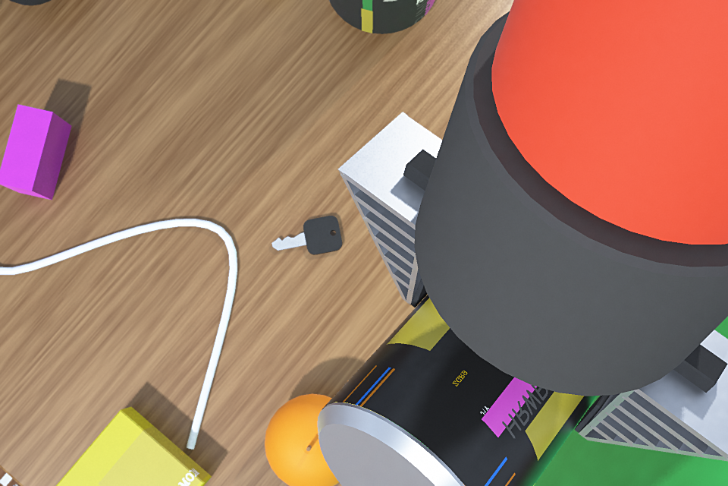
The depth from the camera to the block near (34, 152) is 23.0 in.
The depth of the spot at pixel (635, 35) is 5.8 in.
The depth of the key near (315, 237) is 24.1 in.
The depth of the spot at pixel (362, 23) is 24.0 in.
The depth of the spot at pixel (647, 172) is 6.5 in.
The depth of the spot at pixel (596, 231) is 7.1 in.
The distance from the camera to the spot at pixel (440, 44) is 24.8 in.
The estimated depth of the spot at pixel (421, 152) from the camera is 10.5 in.
